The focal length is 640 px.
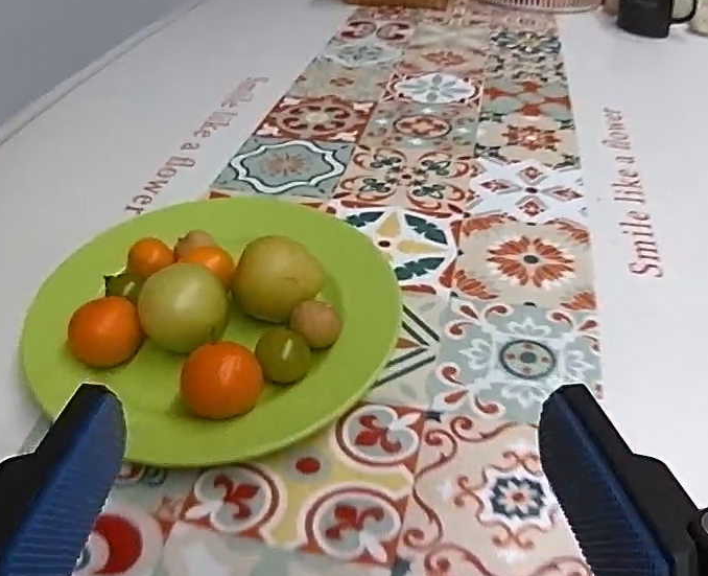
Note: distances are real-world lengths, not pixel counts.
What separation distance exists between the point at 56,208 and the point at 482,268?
334 millimetres

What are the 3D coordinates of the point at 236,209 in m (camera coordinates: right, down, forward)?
(-0.081, -0.054, 0.439)

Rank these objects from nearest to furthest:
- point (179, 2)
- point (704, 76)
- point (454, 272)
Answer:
point (454, 272), point (704, 76), point (179, 2)

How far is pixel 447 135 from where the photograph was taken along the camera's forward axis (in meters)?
0.56

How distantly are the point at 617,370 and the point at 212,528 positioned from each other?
229 millimetres

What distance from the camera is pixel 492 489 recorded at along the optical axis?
0.942 ft

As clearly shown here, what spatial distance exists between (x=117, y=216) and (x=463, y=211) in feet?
0.86

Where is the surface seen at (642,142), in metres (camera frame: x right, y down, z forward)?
(0.271, -0.129, 0.548)

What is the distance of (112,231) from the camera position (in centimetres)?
41.8

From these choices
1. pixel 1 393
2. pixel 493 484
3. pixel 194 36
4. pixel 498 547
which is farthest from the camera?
pixel 194 36

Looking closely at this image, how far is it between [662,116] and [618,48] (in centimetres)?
20.4

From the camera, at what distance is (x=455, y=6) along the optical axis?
0.88m

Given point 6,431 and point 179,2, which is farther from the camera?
point 179,2

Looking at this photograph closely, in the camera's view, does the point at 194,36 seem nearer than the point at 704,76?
No

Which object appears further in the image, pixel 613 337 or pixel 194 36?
pixel 194 36

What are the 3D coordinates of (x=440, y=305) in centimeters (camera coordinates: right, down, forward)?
(5.2, 1.1, 38.6)

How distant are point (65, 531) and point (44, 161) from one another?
1.771 feet

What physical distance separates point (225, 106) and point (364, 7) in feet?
1.24

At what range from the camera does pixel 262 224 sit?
42.7 cm

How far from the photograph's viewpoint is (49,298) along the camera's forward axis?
0.36 metres

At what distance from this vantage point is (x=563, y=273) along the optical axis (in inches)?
16.04

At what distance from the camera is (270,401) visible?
32.0 cm

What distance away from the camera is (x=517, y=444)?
30.7 cm
